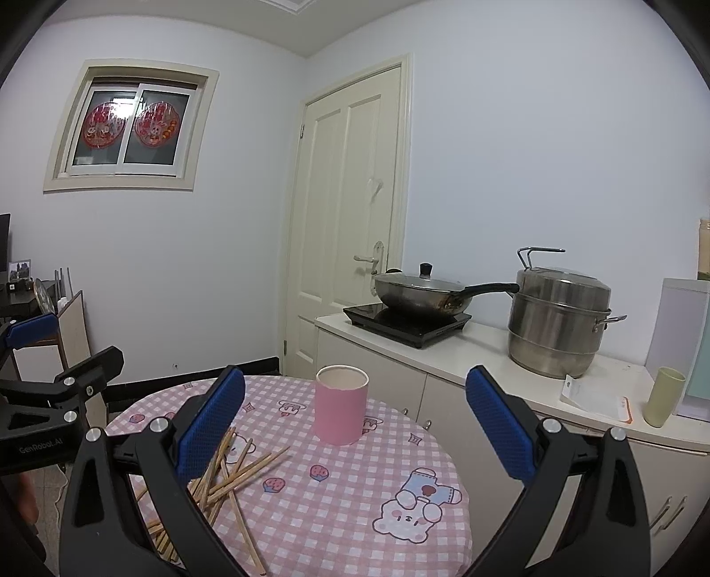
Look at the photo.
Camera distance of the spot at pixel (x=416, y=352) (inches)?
24.5
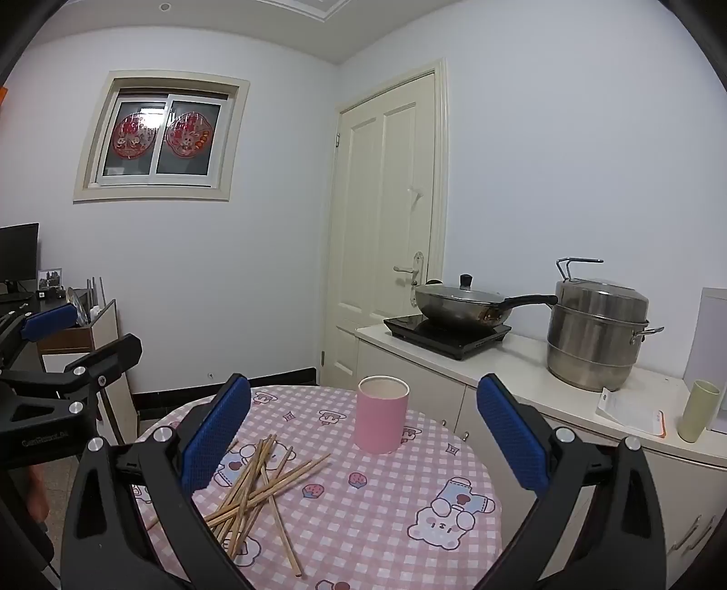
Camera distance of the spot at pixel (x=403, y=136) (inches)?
49.8
